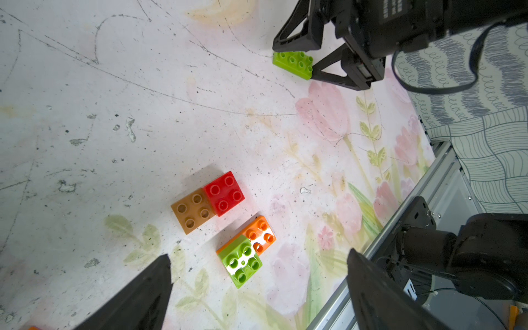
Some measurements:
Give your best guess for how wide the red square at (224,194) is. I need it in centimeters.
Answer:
Somewhere near 3 cm.
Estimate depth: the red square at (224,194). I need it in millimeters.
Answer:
Its depth is about 186 mm.
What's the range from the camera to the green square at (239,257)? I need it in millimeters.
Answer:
About 182 mm.
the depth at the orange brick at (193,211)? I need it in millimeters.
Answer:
I'd say 188 mm.
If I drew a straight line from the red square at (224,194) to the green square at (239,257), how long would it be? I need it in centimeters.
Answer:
About 6 cm, straight-line.
